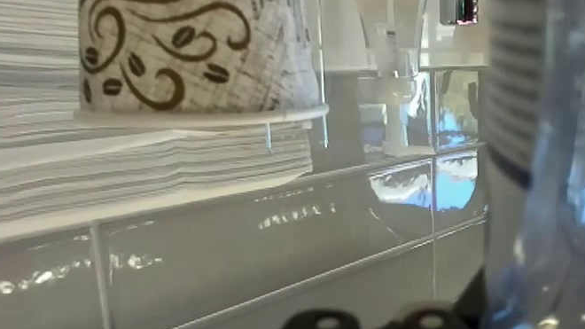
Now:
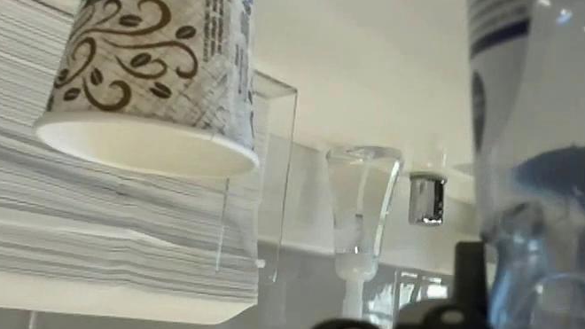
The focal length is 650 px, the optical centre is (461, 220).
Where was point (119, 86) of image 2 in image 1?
[167, 76]
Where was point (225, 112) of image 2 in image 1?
[290, 75]
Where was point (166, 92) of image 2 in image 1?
[223, 75]
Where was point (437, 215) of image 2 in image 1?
[470, 13]
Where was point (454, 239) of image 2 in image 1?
[486, 26]
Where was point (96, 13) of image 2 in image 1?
out of view
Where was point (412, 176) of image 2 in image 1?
out of view
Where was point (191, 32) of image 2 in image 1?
out of view
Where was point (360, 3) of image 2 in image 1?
out of view
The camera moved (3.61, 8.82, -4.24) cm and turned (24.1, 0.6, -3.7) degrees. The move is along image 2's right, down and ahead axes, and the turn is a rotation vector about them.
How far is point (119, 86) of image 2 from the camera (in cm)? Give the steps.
Same point in image 1: (167, 76)
Lens distortion: small
With the camera's turn undone = (167, 76) rotated by (-24.1, -0.6, 3.7) degrees = (162, 334)
Shift in y = 334 − 86 = 248 px
Pixels from centre = 334 − 220 = 114 px
Depth = (focal length × move down − pixels from centre × move ahead) ÷ shift = (650 × 8.82 − 114 × (-4.24)) ÷ 248 = (5733 − (-483.36)) ÷ 248 = 6216.36 ÷ 248 = 25.1 cm
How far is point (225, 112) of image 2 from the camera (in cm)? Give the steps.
Same point in image 1: (290, 75)
Lens distortion: small
With the camera's turn undone = (290, 75) rotated by (-24.1, -0.6, 3.7) degrees = (285, 341)
Shift in y = 341 − 112 = 229 px
Pixels from centre = 341 − 220 = 121 px
Depth = (focal length × move down − pixels from centre × move ahead) ÷ shift = (650 × 8.82 − 121 × (-4.24)) ÷ 229 = (5733 − (-513.04)) ÷ 229 = 6246.04 ÷ 229 = 27.3 cm
